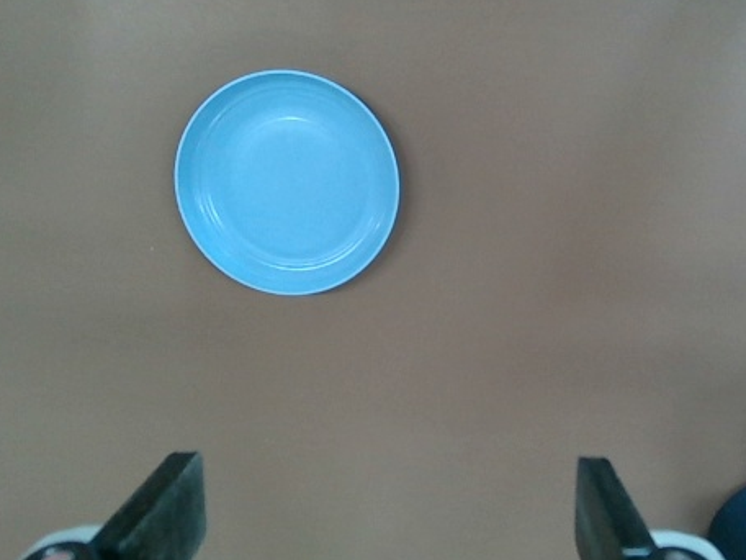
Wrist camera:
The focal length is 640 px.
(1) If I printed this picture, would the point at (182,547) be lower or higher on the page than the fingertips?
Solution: Lower.
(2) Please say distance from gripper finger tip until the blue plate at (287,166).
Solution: ~17.7 in.
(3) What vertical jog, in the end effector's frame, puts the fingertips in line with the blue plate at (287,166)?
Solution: Up: 3.1 in.
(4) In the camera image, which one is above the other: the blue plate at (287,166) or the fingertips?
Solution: The blue plate at (287,166).
